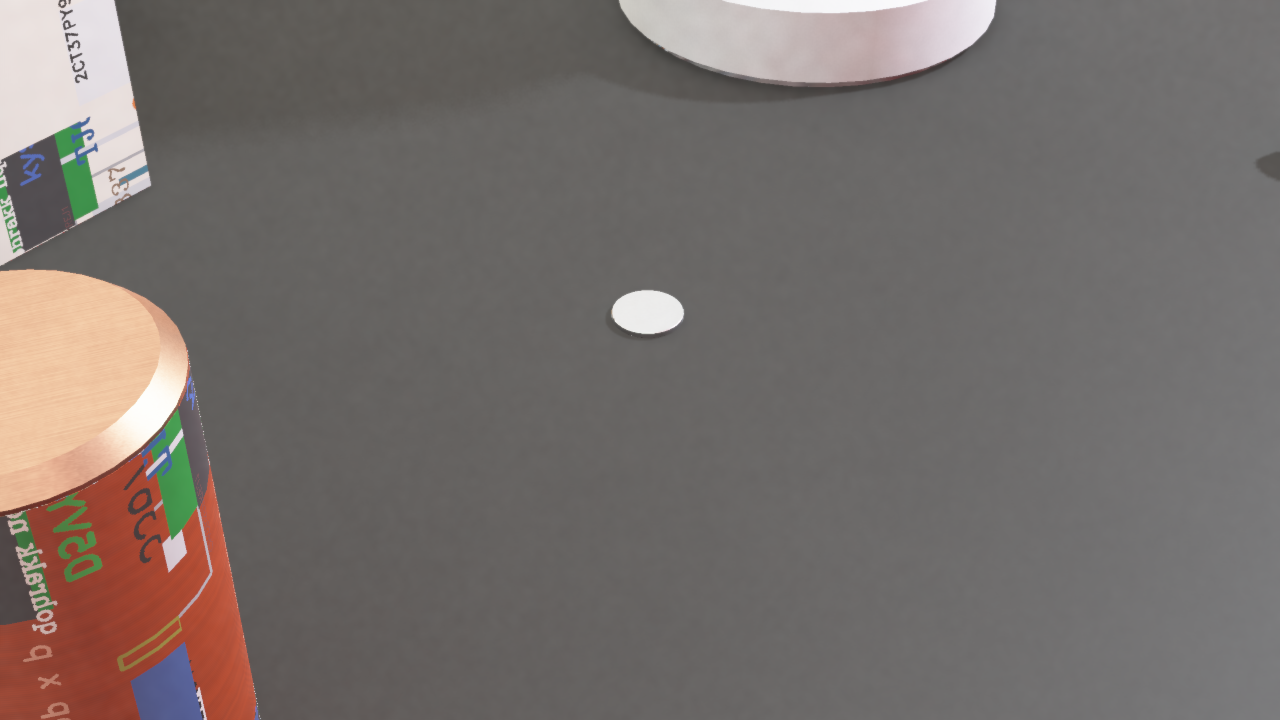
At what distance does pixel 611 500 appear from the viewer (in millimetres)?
451

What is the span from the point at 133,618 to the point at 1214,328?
0.333 metres

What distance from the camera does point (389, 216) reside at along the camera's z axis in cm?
55.4

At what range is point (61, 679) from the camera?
0.986 ft

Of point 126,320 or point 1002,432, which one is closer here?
point 126,320

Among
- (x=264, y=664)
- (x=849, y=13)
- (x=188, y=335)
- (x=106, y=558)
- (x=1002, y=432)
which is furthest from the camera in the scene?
(x=849, y=13)

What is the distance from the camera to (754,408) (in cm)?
48.0

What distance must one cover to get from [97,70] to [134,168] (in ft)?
0.125

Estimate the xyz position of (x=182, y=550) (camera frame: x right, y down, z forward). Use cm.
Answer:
(-8.0, 3.4, 30.8)

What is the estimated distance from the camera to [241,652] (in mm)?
345

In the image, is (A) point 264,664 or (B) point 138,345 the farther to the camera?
(A) point 264,664

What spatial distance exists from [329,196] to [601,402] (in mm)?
137

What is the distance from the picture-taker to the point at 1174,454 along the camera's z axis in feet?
1.529

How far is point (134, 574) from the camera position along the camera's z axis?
29.8 cm

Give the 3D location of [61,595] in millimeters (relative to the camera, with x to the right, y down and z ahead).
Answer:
(-96, 39, 290)

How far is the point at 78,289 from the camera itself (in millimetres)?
315

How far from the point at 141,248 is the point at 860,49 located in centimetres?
25.1

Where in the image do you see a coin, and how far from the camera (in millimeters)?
[647,314], 511 millimeters
